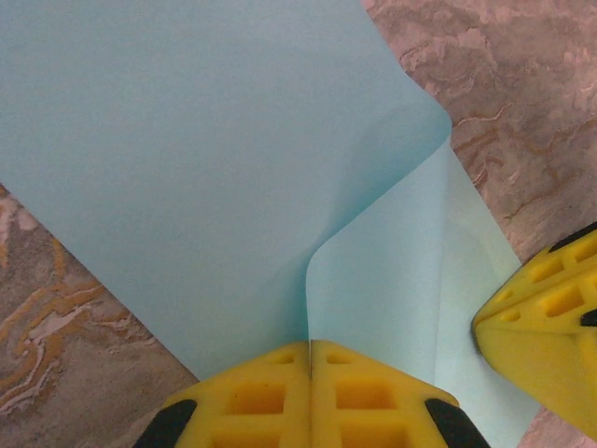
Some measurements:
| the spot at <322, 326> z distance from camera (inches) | 3.8 |
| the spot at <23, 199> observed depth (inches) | 2.8 |
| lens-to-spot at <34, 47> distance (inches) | 2.9 |
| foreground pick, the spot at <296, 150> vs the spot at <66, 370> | spot at <66, 370> |
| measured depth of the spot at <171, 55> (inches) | 3.3 |
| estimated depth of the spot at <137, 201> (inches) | 3.2 |
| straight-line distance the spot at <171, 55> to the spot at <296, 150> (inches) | 1.4 |
